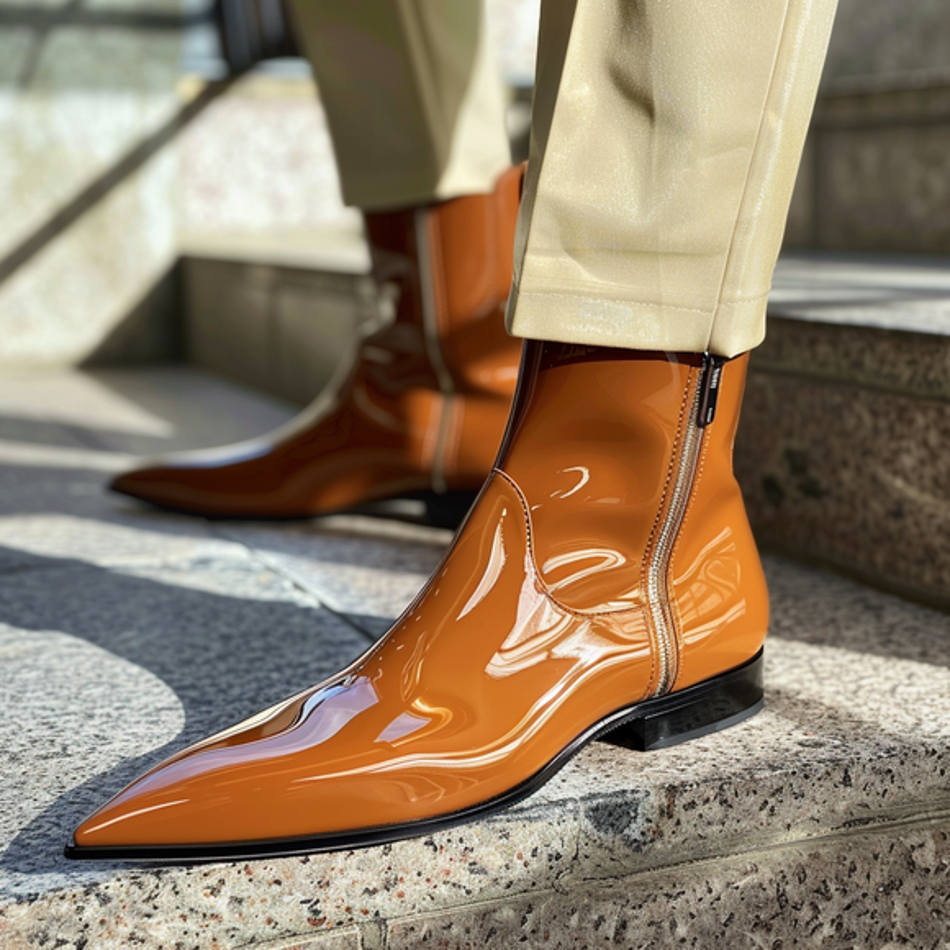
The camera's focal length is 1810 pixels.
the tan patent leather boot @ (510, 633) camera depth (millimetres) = 650
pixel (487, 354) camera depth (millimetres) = 979
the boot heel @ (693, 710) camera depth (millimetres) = 695
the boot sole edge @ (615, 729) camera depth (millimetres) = 689
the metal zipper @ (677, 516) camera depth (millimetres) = 674
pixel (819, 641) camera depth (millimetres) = 821
